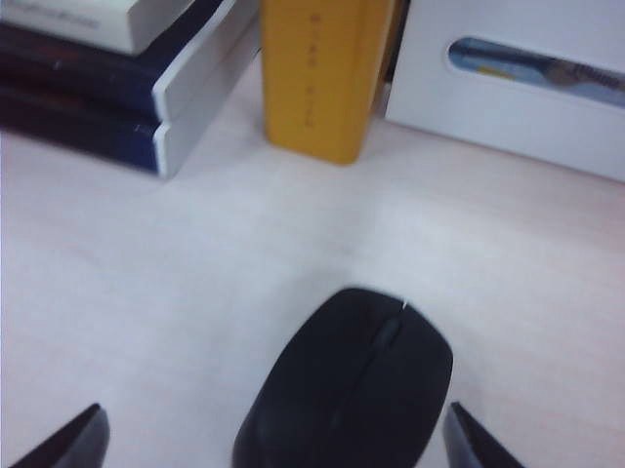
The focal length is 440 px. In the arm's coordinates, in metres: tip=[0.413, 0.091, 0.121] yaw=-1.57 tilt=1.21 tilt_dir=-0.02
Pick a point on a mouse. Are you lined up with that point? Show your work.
Mouse: pixel (352, 391)
Going straight down, the gripper lands at: (280, 461)
Gap right in the picture ≈ 0.024 m
Gap up in the picture ≈ 0.023 m
Picture right, in the arm's axes = (cos(yaw), sin(yaw)) = (cos(-1.57), sin(-1.57)) = (0.001, -1.000)
Picture up, in the arm's axes = (-sin(yaw), cos(yaw)) = (1.000, 0.001)
Move = gap right * picture right + gap up * picture up = 0.024 * (0.001, -1.000) + 0.023 * (1.000, 0.001) = (0.023, -0.024) m
Goal = tip + move = (0.413, 0.091) + (0.023, -0.024) = (0.436, 0.067) m
Length of the move = sqrt(0.023^2 + (-0.024)^2) = 0.033 m
Lined up (within 0.02 m)? 0.033 >= 0.02, so no
